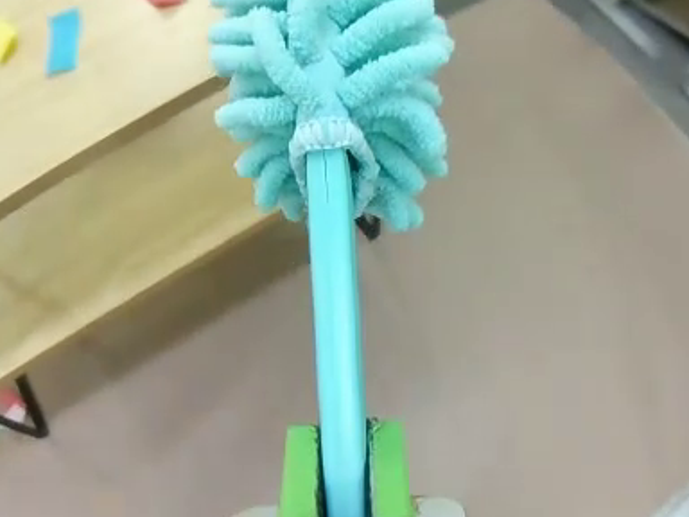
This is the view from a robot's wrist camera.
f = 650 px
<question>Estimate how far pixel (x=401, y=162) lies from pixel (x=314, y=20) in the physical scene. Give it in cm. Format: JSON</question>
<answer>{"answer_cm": 3.9}</answer>
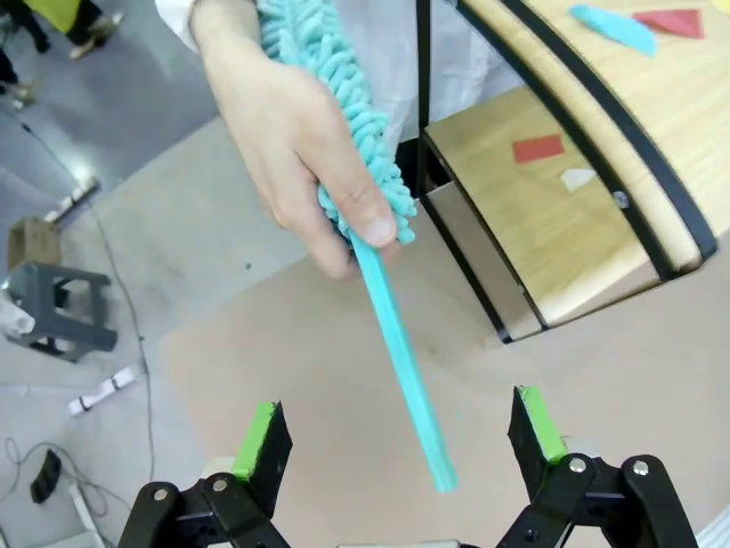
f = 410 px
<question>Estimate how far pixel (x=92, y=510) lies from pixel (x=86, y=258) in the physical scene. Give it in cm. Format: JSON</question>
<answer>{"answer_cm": 115.5}</answer>
